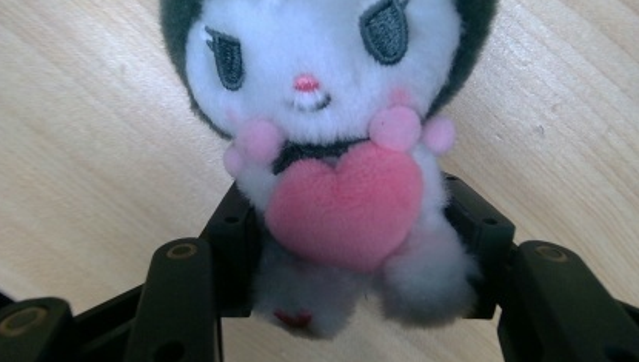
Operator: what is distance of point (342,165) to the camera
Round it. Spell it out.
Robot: Six centimetres
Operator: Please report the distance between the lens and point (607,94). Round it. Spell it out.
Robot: Eleven centimetres
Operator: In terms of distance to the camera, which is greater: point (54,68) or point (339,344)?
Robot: Point (339,344)
